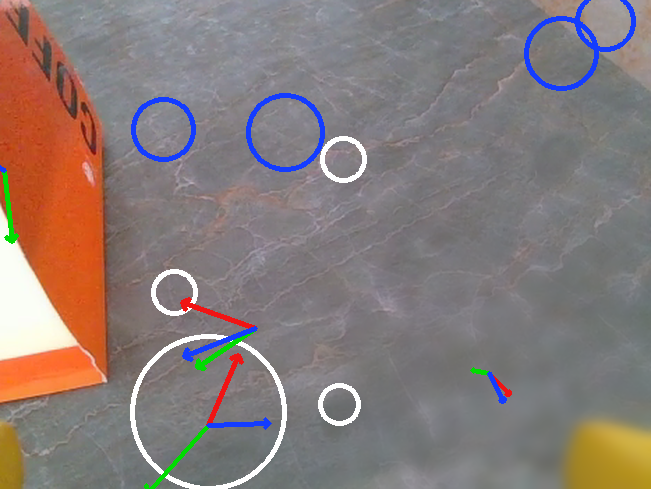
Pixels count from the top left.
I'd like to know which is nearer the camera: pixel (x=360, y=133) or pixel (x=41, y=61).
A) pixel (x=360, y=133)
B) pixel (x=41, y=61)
B
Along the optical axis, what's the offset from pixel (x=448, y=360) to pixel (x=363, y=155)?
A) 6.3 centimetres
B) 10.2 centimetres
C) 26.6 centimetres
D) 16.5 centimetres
A
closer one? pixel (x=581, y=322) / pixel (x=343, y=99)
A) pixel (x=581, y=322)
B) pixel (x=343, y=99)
A
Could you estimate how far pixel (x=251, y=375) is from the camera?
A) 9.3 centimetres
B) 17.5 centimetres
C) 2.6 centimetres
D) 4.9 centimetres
B
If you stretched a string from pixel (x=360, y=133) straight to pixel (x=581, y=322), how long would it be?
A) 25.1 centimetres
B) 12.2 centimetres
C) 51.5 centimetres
B
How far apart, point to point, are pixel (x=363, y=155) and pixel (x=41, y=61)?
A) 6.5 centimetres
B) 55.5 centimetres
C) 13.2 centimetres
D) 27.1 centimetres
C
